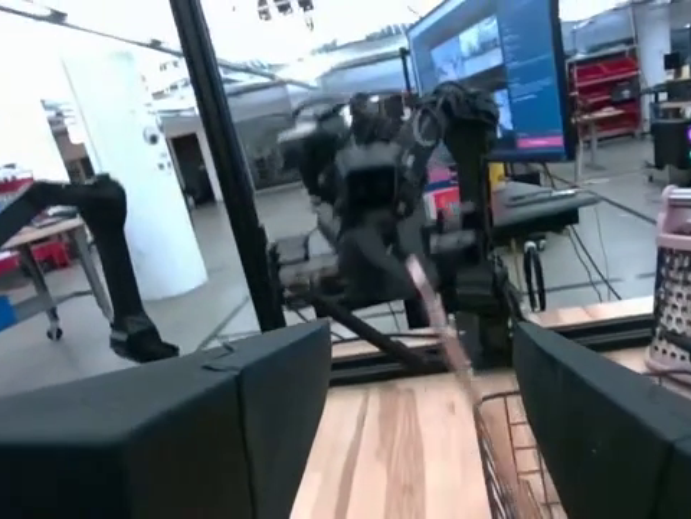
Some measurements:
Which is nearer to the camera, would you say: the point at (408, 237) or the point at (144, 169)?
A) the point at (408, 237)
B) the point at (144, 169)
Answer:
A) the point at (408, 237)
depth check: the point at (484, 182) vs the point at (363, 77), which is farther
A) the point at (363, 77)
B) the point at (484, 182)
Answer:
A) the point at (363, 77)
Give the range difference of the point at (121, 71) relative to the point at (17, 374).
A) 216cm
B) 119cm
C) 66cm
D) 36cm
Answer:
C) 66cm
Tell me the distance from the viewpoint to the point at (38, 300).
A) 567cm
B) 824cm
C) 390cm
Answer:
C) 390cm
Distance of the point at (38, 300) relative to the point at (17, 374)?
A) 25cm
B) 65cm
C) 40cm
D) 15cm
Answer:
B) 65cm
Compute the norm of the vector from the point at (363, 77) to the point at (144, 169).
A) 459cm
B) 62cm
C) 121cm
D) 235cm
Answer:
D) 235cm
